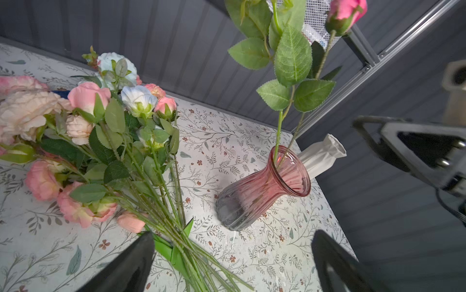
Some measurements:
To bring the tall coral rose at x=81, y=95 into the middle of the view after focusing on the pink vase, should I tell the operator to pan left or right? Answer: Left
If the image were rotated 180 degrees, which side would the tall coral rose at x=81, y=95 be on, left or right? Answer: Right
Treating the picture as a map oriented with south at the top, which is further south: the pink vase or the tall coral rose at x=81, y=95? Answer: The tall coral rose
